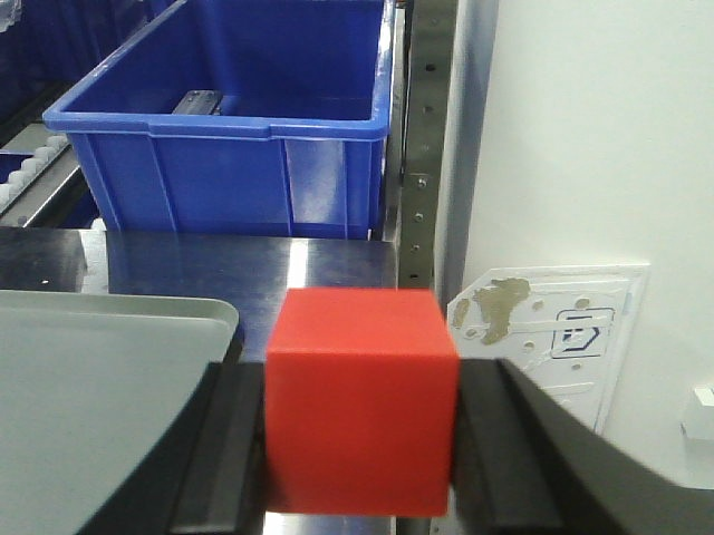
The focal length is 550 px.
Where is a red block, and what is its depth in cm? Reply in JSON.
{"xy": [360, 397], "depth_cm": 9.8}
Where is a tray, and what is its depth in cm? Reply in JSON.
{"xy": [100, 378], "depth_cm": 42.2}
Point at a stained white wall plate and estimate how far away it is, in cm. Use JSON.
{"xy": [552, 322], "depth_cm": 88.6}
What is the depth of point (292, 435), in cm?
9.9
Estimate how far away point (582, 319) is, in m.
0.89
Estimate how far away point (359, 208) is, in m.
0.61
